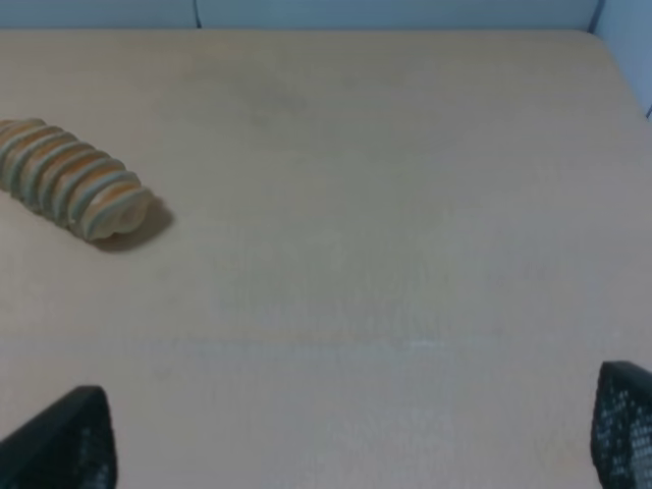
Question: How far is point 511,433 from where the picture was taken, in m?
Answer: 0.346 metres

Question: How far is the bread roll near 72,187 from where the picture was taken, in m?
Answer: 0.419 metres

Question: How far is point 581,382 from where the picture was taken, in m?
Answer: 0.368 metres

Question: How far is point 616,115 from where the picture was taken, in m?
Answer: 0.547 metres

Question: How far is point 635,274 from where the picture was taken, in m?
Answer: 0.425 metres

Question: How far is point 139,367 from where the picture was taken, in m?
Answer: 0.376 metres

